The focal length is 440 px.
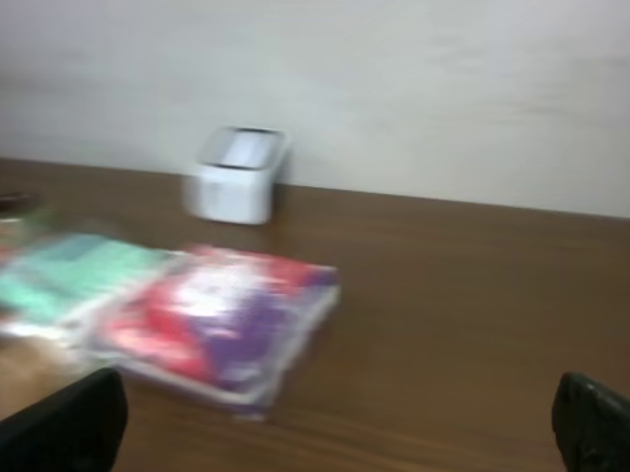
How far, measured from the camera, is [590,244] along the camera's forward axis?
50.0 centimetres

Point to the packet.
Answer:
(213, 316)

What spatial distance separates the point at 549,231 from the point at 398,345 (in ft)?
0.99

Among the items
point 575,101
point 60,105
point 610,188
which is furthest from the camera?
point 60,105

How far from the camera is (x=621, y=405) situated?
0.07 m

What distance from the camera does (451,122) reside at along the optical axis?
0.56 metres

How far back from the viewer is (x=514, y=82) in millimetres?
521

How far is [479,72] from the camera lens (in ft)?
1.72

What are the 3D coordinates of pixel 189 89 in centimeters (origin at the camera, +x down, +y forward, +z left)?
(-20.9, 63.1, 17.8)

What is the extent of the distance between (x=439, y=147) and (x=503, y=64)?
0.417 feet

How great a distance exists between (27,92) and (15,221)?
418 mm

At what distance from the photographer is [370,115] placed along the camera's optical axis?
1.916 ft

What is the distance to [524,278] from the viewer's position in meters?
0.44

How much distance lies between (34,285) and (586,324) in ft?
1.50

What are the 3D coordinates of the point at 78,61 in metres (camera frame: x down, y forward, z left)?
(-0.256, 0.653, 0.345)

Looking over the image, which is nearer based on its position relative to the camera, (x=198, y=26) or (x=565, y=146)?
(x=565, y=146)

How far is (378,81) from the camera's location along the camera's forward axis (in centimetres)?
56.1

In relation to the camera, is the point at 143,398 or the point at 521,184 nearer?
the point at 143,398
